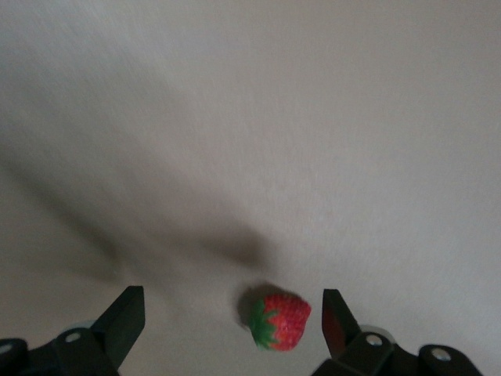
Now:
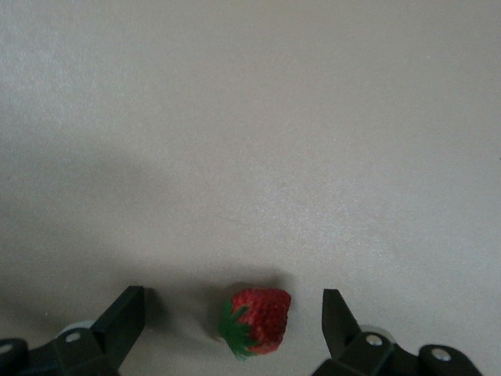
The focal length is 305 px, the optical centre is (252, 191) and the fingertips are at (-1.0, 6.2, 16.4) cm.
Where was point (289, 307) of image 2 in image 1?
[310, 319]
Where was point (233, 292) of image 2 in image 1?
[265, 293]
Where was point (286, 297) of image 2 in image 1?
[309, 310]
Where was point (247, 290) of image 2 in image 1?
[278, 296]
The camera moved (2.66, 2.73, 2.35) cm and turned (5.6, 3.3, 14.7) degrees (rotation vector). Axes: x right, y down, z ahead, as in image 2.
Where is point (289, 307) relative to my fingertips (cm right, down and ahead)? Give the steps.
In image 1: (310, 319)
Lens distortion: small
Corrected for the turn = (310, 319) rotated by (-5.6, -3.3, -14.7) degrees = (330, 336)
Disparity in x = 330 - 289 = 41 px
Pixels from centre = 330 - 252 = 78 px
Depth = (focal length · move right - pixels from centre · move ahead) / disparity = (305 · 2.66 - 78 · 2.35) / 41 = (811.3 - 183.3) / 41 = 628 / 41 = 15.3 cm
Right of the camera = (x - centre x) · depth / focal length = (289 - 252) · 15.3 / 305 = 1.9 cm
Down from the camera = (y - centre y) · depth / focal length = (307 - 191) · 15.3 / 305 = 5.8 cm
From the fingertips = (right, down, depth) - fingertips = (1.9, 5.8, 15.3) - (-1.0, 6.2, 16.4) = (2.9, -0.4, -1.1) cm
Would closing now pinch that exact spot? maybe
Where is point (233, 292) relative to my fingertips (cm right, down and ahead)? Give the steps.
In image 1: (265, 293)
Lens distortion: small
Corrected for the turn = (265, 293) rotated by (-5.6, -3.3, -14.7) degrees = (278, 322)
Disparity in x = 278 - 233 = 45 px
Pixels from centre = 278 - 252 = 26 px
Depth = (focal length · move right - pixels from centre · move ahead) / disparity = (305 · 2.66 - 26 · 2.35) / 45 = (811.3 - 61.1) / 45 = 750.2 / 45 = 16.7 cm
Right of the camera = (x - centre x) · depth / focal length = (233 - 252) · 16.7 / 305 = -1.0 cm
Down from the camera = (y - centre y) · depth / focal length = (292 - 191) · 16.7 / 305 = 5.5 cm
From the fingertips = (right, down, depth) - fingertips = (-1.0, 5.5, 16.7) - (-1.0, 6.2, 16.4) = (0.0, -0.7, 0.3) cm
Would closing now pinch that exact spot? yes
